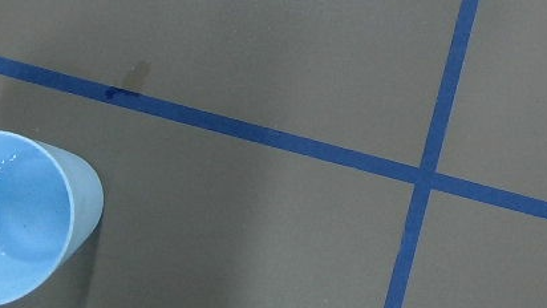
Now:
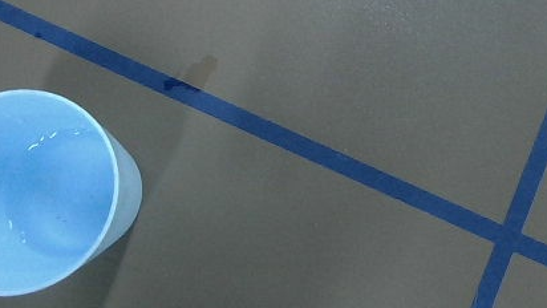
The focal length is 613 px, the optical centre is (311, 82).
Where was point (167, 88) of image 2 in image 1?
[109, 96]
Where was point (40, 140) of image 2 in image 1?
[2, 163]
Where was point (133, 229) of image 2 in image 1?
[101, 224]
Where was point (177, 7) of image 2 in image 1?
[105, 22]
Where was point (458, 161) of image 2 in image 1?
[375, 119]
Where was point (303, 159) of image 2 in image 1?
[240, 140]
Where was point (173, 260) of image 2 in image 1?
[141, 245]
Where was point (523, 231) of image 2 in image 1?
[437, 170]
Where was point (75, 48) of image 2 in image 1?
[19, 74]
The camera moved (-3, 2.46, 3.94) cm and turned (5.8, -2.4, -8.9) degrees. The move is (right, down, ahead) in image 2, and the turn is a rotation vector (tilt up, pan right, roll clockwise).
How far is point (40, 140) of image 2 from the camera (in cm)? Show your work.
In image 1: (2, 163)
Lens distortion: small
Corrected for the turn = (2, 163) rotated by (-5.8, 2.4, 8.9) degrees = (16, 178)
Shift in y = 178 - 140 = 38 px
Pixels from centre = 178 - 82 = 96 px
Depth = (focal length * move down - pixels from centre * move ahead) / shift = (613 * 2.46 - 96 * 3.94) / 38 = (1507.98 - 378.24) / 38 = 1129.74 / 38 = 29.7 cm
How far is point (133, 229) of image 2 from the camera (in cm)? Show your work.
In image 1: (101, 224)
Lens distortion: small
Corrected for the turn = (101, 224) rotated by (-5.8, 2.4, 8.9) degrees = (100, 255)
Shift in x = 100 - 133 = -33 px
Pixels from centre = 100 - 311 = -211 px
Depth = (focal length * move right - pixels from centre * move ahead) / shift = (613 * (-3) - (-211) * 3.94) / (-33) = (-1839 - (-831.34)) / (-33) = -1007.66 / (-33) = 30.5 cm
